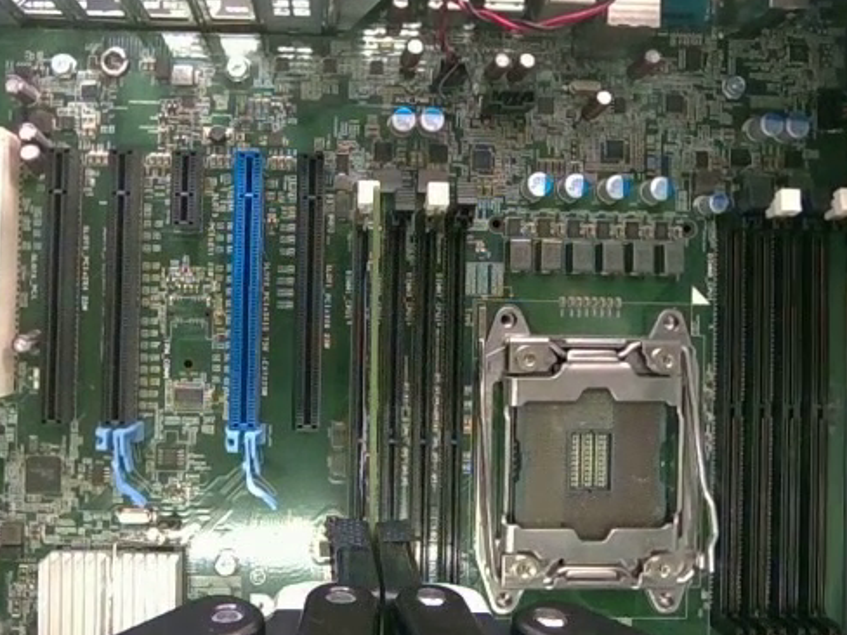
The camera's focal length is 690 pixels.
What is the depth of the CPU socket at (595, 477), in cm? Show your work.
Actual span ≈ 8.3 cm
Edges: (594, 338), (597, 588)
Span in the image = √((597 − 594)² + (588 − 338)²) = 250 px
Depth = focal length × actual span ÷ span in the image = 690 × 8.3 ÷ 250 = 22.9 cm
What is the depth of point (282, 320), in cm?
23.0
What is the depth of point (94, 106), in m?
0.230
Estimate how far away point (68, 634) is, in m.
0.218
